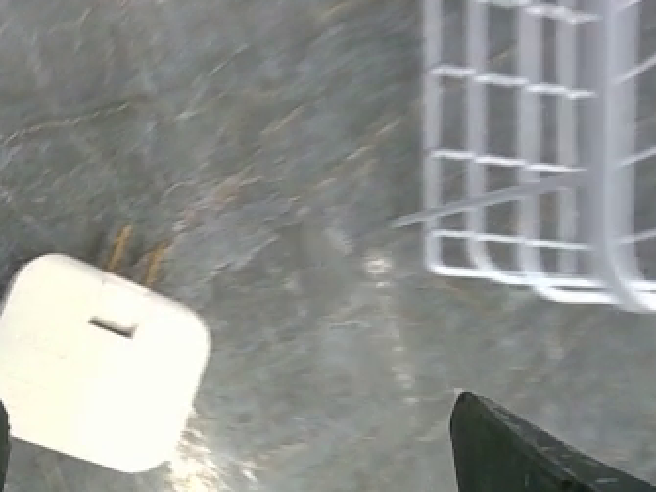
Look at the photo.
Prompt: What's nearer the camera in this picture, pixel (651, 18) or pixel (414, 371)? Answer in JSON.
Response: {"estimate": "pixel (414, 371)"}

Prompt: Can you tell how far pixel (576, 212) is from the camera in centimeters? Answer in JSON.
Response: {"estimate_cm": 34.7}

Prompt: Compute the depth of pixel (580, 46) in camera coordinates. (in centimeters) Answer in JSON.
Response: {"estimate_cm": 35.3}

